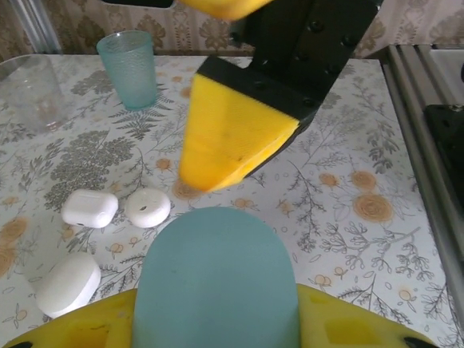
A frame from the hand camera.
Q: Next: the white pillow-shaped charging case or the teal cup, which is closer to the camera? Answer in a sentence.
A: Of the white pillow-shaped charging case and the teal cup, the one in front from the camera's view is the white pillow-shaped charging case.
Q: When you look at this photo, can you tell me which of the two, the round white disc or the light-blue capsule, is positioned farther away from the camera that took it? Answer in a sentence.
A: Of the round white disc and the light-blue capsule, the one sitting further away is the round white disc.
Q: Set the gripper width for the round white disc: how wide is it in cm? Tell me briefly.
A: Width-wise, the round white disc comes in at 4.8cm.
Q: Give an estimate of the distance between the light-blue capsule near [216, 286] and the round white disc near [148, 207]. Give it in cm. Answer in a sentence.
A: In the real scene, the light-blue capsule and the round white disc are separated by 26.1cm, point to point.
